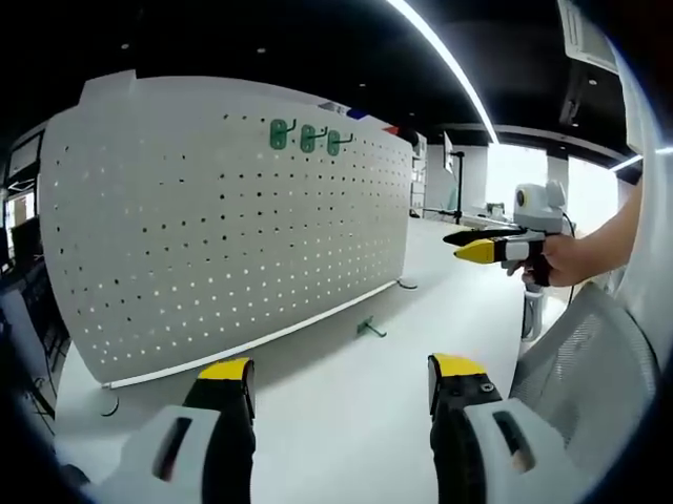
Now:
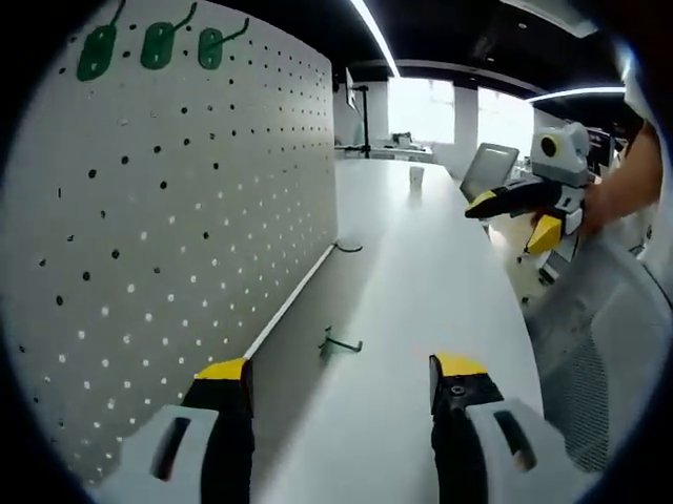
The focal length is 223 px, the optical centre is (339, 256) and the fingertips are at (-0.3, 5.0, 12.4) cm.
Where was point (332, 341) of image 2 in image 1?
[368, 326]
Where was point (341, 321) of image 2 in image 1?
[379, 319]
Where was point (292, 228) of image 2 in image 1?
[359, 259]
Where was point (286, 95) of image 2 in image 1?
[376, 172]
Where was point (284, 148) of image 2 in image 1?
[370, 206]
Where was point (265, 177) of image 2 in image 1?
[348, 221]
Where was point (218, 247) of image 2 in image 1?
[297, 254]
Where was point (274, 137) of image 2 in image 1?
[364, 198]
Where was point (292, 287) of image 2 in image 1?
[345, 299]
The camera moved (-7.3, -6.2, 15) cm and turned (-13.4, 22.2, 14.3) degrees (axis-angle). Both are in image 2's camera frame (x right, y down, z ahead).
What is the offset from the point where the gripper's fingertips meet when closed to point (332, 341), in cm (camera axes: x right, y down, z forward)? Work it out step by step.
In image 1: (368, 326)
Lens distortion: small
With the camera's turn undone = (368, 326) rotated by (13.4, -22.2, -14.3) degrees = (291, 274)
Shift in y = 274 - 341 = -67 px
Pixels from centre = 274 - 256 = 18 px
Depth = (focal length × move down - pixels from centre × move ahead) / shift = (223 × (-6.2) - 18 × 15) / (-67) = (-1382.6 - 270) / (-67) = -1652.6 / (-67) = 24.7 cm
Right of the camera ≈ -0.9 cm
Down from the camera ≈ 9.8 cm
Offset = (right, down, depth) - fingertips = (-0.9, 9.8, 24.7) - (-0.3, 5.0, 12.4) = (-0.6, 4.8, 12.3) cm
Would the fingertips close on that exact spot? no
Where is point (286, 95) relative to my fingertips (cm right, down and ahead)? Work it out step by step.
In image 1: (376, 172)
Lens distortion: too large to triangulate
Depth ≈ 20.8 cm
Right of the camera ≈ -6.3 cm
Down from the camera ≈ -19.2 cm
Offset = (right, down, depth) - fingertips = (-6.3, -19.2, 20.8) - (-0.3, 5.0, 12.4) = (-6.0, -24.2, 8.4) cm
Would the fingertips close on that exact spot? no
